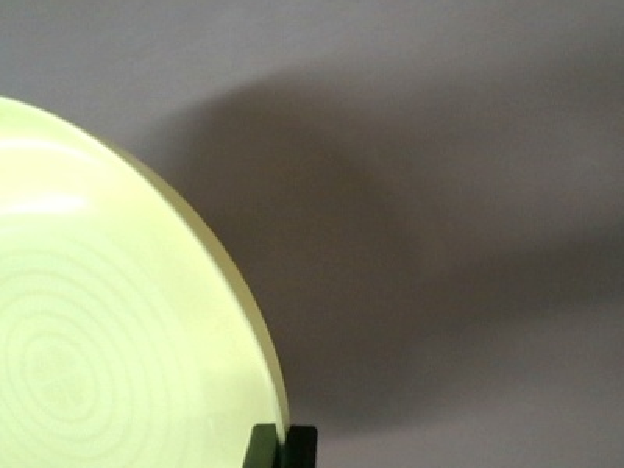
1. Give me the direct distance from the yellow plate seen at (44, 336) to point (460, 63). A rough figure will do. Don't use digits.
Eight inches
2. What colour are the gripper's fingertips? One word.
Black
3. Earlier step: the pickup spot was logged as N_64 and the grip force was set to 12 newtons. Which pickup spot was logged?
The pickup spot was logged as N_64.
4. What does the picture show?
A gripper's dark fingertips are at the rim of a round, yellow-green plate with faint concentric rings, against a plain grey surface with shadows on it.
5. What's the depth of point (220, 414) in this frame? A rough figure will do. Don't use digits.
Seven inches
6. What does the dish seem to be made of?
Smooth, glossy plastic, it seems
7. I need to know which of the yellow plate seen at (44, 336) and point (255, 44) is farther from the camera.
Point (255, 44)
